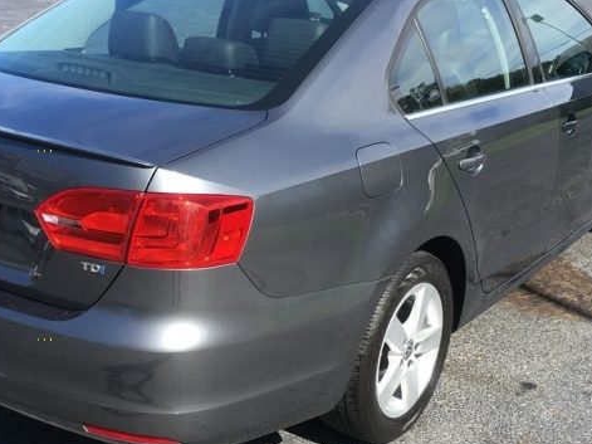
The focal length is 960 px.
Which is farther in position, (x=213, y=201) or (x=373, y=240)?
(x=373, y=240)

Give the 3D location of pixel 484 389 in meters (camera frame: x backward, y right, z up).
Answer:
(-3.88, 0.77, -0.68)

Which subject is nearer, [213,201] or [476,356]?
[213,201]

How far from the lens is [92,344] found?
254 centimetres

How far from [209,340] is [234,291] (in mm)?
150

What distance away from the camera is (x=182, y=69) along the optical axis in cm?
323

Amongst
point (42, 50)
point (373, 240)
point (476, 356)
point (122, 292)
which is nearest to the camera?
point (122, 292)

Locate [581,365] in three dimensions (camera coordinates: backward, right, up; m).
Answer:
(-4.14, 1.24, -0.62)

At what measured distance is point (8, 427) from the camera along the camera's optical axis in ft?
11.1

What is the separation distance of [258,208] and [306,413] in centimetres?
73

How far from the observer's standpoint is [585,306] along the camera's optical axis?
15.8 feet

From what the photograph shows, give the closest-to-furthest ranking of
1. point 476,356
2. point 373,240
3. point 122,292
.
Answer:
point 122,292
point 373,240
point 476,356

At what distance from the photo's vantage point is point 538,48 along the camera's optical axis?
4264 millimetres

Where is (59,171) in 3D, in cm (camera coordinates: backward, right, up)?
(-256, -63, 13)

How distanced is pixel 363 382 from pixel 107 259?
1010mm

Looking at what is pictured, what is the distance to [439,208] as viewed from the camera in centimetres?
329

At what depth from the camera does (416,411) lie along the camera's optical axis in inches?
137

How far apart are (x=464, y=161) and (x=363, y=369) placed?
0.88 metres

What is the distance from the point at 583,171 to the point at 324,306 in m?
2.26

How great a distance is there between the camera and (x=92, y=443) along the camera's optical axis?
332cm

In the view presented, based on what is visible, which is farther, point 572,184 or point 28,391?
point 572,184

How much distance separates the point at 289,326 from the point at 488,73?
1.62m

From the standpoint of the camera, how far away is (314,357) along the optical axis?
9.41 ft
